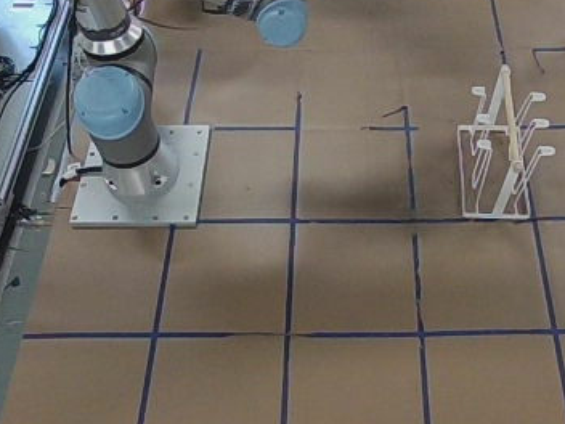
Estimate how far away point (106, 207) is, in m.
1.180
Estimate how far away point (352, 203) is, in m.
1.205
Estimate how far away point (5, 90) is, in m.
2.242
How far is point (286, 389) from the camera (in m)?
1.013
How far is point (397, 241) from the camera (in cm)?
115.5
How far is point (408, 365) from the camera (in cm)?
103.0
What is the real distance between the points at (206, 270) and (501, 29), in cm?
92.1
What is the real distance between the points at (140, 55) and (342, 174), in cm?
44.8
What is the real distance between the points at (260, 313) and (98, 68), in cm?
52.3
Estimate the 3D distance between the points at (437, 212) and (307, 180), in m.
0.276
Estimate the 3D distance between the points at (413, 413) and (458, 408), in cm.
7.6
